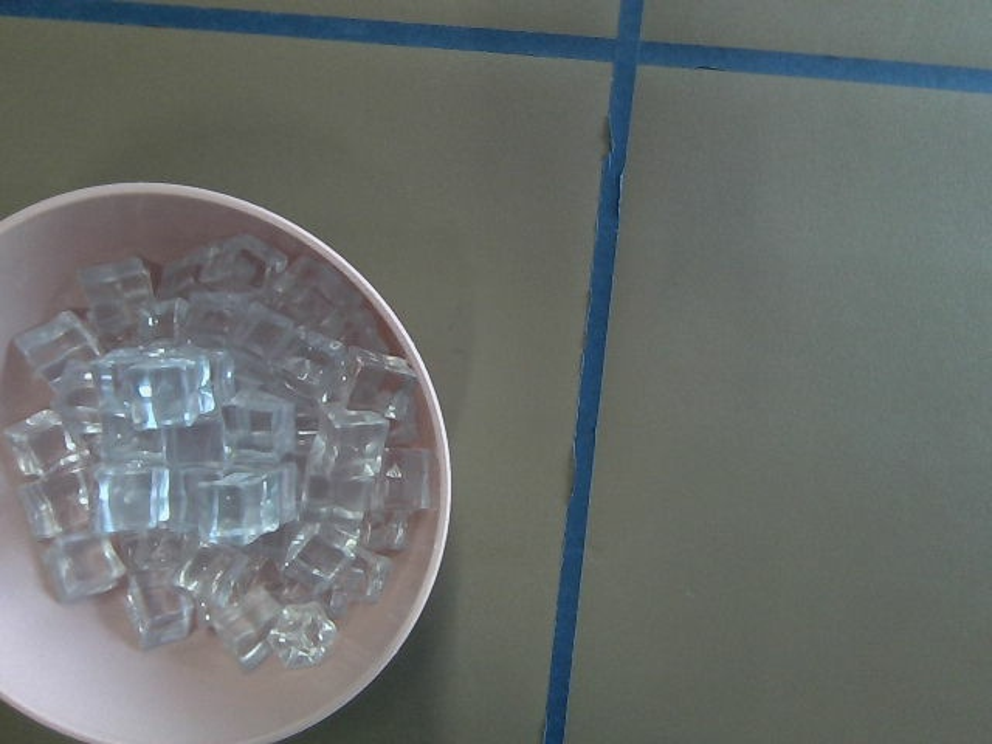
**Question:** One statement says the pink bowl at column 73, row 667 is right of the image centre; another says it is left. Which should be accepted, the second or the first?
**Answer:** the second

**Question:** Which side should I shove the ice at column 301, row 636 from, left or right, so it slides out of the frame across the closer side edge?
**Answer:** right

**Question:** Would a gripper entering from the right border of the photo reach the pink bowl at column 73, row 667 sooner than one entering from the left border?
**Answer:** no

